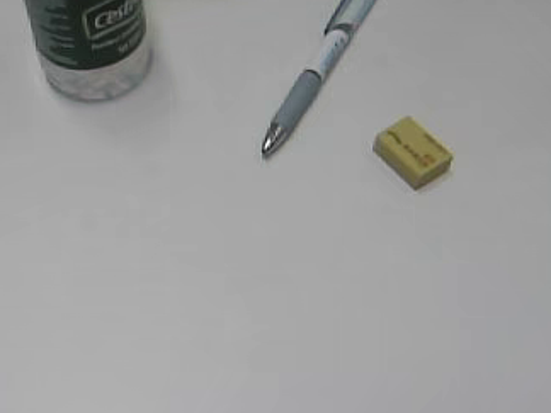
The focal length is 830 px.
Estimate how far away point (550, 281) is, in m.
0.375
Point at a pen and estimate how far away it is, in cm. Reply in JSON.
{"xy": [323, 60], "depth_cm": 43.4}
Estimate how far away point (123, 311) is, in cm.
37.9
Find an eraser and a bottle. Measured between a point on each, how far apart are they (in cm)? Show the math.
Eraser: at (412, 153), depth ≈ 40.1 cm
Bottle: at (77, 14), depth ≈ 38.6 cm
Gap across the image ≈ 17.0 cm
Depth gap = 40.1 − 38.6 = 1.5 cm
Distance = √(gap across the image² + depth gap²) = √(17.0² + 1.5²) = 17.1 cm
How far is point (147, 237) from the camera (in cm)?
39.7
